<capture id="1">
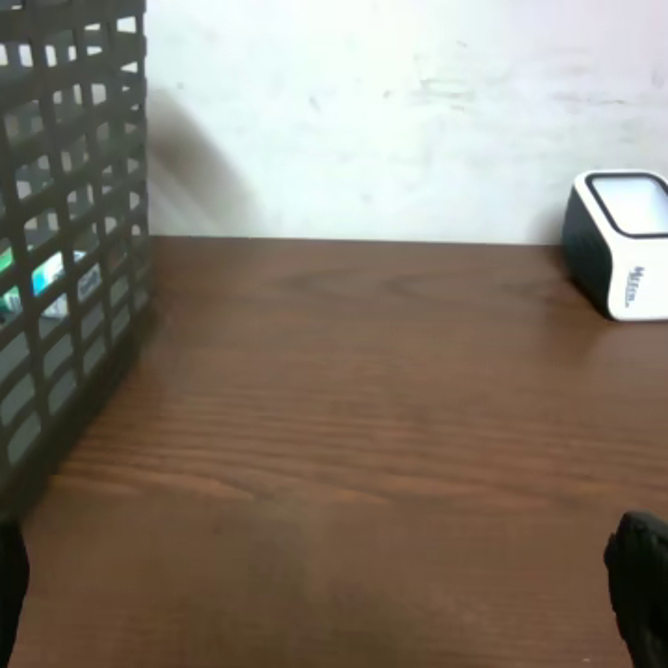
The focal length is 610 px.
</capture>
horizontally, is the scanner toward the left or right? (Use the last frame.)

right

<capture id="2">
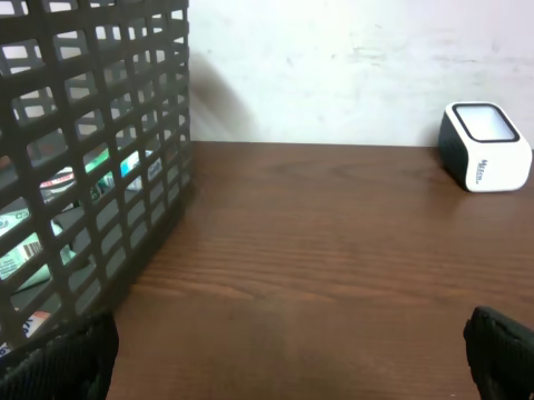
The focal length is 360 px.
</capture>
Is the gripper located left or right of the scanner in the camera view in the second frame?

left

